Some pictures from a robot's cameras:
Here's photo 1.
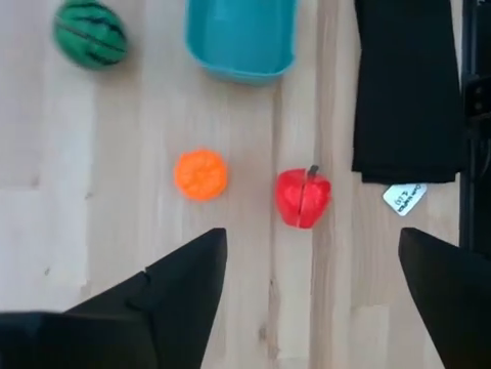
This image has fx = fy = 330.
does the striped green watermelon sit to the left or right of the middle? left
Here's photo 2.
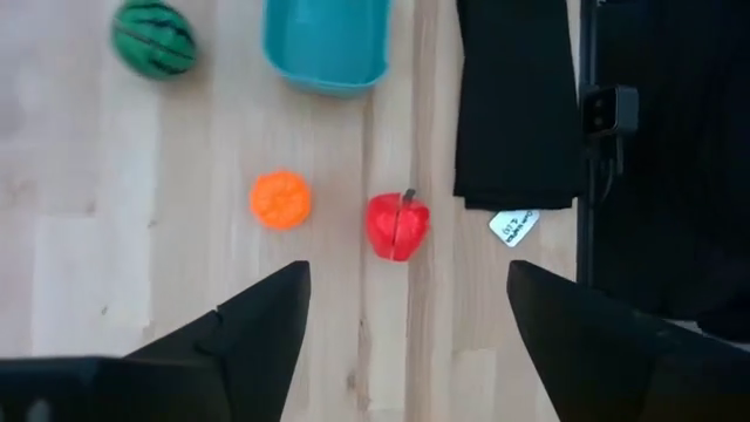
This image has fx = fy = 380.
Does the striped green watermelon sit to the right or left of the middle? left
